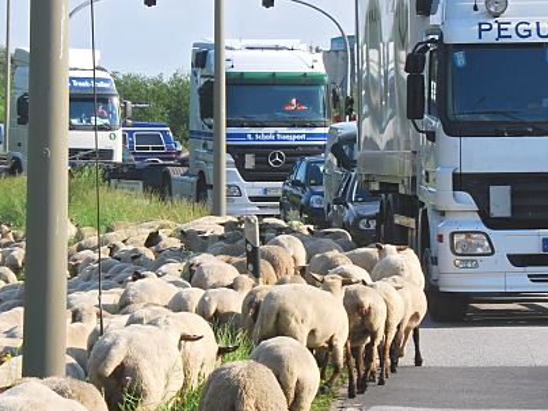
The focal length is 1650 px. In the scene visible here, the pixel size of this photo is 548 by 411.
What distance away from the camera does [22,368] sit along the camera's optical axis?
9717 mm

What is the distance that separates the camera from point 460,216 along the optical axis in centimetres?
1704

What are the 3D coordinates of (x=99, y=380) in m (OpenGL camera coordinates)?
(-1.00, -1.00, -9.50)

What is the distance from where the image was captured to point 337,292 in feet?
41.0

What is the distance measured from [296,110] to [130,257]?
1348cm

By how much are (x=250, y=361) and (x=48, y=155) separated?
1.93 metres

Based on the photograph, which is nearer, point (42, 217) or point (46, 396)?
point (46, 396)

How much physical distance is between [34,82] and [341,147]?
21.8 m

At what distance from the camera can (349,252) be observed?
1651 centimetres

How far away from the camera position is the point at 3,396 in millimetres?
7289

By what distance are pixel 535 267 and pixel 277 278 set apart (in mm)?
2952

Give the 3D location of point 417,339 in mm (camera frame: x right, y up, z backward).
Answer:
(1286, -1207, -14800)

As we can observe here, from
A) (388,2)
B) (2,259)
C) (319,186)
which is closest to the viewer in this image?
(388,2)

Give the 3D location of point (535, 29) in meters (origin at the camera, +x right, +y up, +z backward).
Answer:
(2.68, 1.81, -16.90)

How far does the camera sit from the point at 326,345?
11833 millimetres

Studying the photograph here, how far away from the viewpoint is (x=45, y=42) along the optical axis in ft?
31.3

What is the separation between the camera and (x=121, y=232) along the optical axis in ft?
88.1

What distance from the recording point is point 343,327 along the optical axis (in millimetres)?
11830

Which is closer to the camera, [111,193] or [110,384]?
[110,384]

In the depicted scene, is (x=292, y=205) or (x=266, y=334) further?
(x=292, y=205)

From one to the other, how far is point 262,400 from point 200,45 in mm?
28061

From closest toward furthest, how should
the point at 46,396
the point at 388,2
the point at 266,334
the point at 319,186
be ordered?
the point at 46,396
the point at 266,334
the point at 388,2
the point at 319,186

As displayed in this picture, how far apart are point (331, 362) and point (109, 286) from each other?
5439 millimetres
